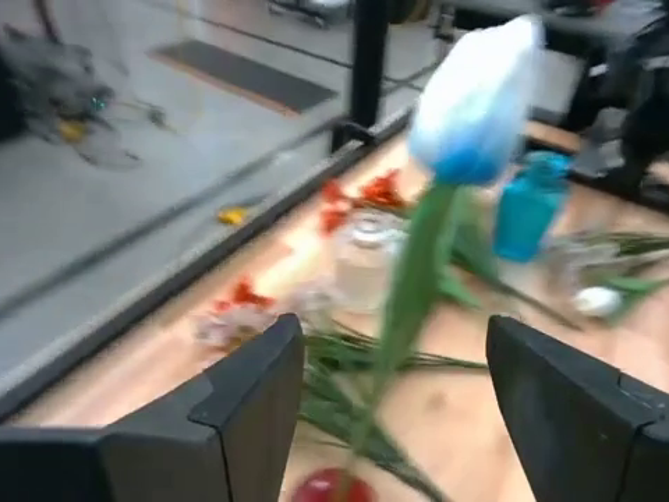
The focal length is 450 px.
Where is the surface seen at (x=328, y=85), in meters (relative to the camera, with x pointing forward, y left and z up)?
(3.047, 0.039, 1.110)

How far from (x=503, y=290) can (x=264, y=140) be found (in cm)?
216.5

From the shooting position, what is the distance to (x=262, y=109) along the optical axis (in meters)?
2.76

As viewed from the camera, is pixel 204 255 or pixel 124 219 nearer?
pixel 204 255

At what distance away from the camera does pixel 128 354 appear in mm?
430

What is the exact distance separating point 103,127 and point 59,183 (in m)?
0.54

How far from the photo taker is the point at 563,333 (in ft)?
1.53

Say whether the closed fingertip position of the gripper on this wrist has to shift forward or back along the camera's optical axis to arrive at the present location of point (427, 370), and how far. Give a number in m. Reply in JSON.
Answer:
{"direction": "forward", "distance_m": 0.320}

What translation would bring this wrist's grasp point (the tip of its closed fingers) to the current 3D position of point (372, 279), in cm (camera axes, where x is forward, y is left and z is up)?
(34.2, -2.3, -0.9)

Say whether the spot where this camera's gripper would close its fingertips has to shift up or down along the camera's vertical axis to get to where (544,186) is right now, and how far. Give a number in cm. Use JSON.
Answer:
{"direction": "up", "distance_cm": 9.2}

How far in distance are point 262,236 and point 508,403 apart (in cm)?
48.8

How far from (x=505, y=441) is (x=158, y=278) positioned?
37.5cm

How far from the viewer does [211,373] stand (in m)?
0.08

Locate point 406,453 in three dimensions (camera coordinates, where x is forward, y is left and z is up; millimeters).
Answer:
(367, -59, -167)

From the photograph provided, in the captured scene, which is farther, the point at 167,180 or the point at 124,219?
the point at 167,180

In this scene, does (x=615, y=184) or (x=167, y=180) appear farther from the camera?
(x=167, y=180)

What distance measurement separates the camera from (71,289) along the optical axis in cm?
165.5

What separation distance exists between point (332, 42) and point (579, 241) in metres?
3.55

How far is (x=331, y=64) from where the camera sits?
333.2cm

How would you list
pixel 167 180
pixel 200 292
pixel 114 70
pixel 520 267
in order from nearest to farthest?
pixel 200 292
pixel 520 267
pixel 167 180
pixel 114 70

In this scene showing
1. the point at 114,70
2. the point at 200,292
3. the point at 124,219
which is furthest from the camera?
the point at 114,70

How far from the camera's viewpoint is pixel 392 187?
0.60m

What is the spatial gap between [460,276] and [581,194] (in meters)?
0.29

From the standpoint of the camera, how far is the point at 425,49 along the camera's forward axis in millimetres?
3436

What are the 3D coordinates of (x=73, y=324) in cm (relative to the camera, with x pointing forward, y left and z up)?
(154.8, 87.6, -24.6)

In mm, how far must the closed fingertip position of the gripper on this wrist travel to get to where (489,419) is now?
334

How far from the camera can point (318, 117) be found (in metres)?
2.70
